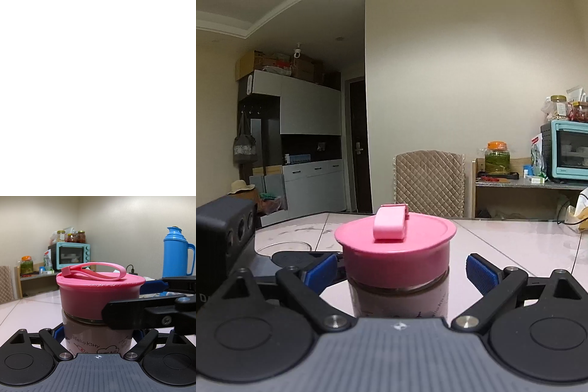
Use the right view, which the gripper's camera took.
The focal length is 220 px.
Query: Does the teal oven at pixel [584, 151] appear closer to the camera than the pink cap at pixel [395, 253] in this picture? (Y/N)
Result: N
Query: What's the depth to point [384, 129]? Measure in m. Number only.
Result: 1.505
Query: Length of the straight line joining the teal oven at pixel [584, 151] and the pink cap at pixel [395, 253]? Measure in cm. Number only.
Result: 123.3
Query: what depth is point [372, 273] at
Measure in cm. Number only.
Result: 13.6
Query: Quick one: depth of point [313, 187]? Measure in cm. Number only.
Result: 271.8
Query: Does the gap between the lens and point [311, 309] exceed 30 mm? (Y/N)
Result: Y
